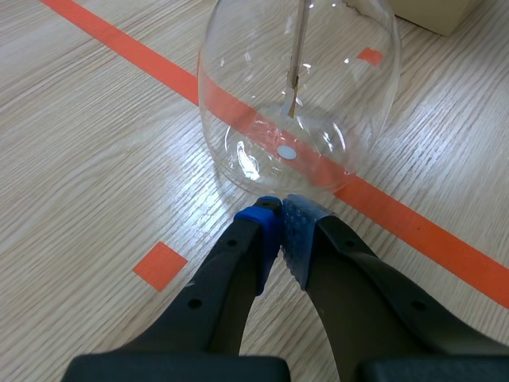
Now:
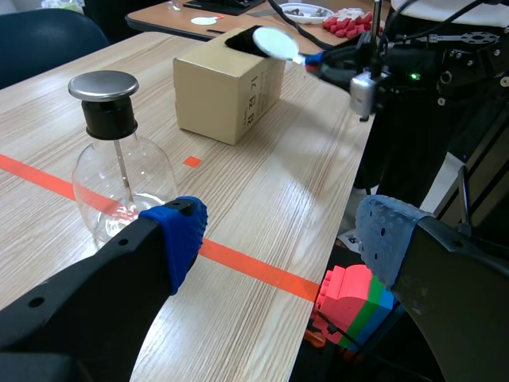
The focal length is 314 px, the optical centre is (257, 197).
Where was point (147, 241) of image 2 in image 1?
on the gripper
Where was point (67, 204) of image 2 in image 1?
[175, 102]
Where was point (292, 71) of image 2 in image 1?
out of view
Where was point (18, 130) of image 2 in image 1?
out of view
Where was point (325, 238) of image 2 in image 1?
out of view
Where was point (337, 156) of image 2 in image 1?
out of view
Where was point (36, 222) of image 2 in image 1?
[131, 126]
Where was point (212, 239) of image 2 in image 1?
[424, 212]
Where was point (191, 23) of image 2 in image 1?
out of view
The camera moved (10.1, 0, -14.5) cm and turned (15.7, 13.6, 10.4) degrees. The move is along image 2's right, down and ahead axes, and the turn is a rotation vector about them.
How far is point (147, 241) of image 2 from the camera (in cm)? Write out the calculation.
Match in image 1: it moves with the camera, so can't triangulate
Depth ≈ 9.3 cm
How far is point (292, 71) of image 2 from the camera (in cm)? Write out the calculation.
Match in image 1: out of view, so can't triangulate
Depth ≈ 65.5 cm
